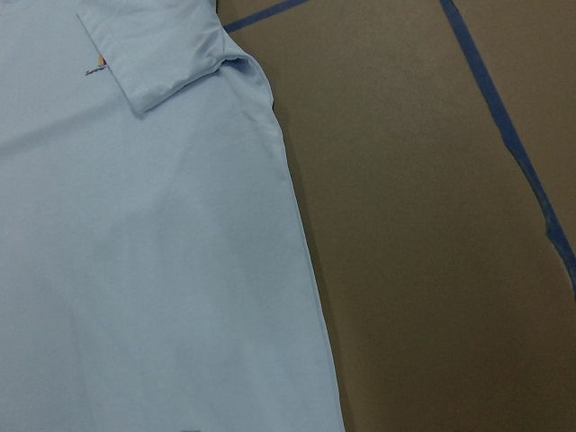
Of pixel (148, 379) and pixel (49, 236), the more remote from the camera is pixel (49, 236).
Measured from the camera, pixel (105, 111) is 39.0 centimeters away.
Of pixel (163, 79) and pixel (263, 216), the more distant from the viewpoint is pixel (163, 79).
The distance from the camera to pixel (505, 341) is 24.5 centimeters.
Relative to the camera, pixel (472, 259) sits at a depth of 26.4 centimeters.
